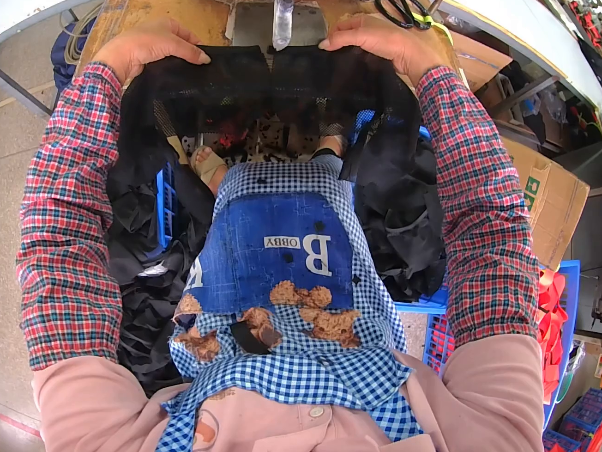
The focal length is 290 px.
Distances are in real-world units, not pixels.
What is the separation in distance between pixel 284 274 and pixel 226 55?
0.331 m

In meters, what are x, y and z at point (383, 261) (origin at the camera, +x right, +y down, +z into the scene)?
(0.241, 0.098, 0.799)

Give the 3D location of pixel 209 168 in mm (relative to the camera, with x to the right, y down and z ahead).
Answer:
(-274, -177, 819)

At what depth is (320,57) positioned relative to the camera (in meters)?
0.317

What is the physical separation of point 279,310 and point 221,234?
0.152 meters

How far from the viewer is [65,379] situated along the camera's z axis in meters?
0.127

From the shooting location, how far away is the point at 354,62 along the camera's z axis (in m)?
0.317

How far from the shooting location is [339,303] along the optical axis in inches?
16.99

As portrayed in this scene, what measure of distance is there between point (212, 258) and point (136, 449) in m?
0.325

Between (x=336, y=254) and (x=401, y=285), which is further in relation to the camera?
(x=401, y=285)

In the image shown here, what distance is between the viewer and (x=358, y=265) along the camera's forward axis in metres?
0.443

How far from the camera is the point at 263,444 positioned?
0.469ft

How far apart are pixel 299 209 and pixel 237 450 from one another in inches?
13.19

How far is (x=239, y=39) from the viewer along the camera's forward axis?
31.0 centimetres

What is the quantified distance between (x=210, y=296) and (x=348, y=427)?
0.309 m

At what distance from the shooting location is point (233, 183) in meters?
0.459

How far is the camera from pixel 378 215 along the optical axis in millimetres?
799

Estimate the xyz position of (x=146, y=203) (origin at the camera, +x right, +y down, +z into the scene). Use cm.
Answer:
(-43.0, -6.9, 71.4)

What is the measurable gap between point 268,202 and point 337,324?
211 millimetres

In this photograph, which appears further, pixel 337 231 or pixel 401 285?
pixel 401 285
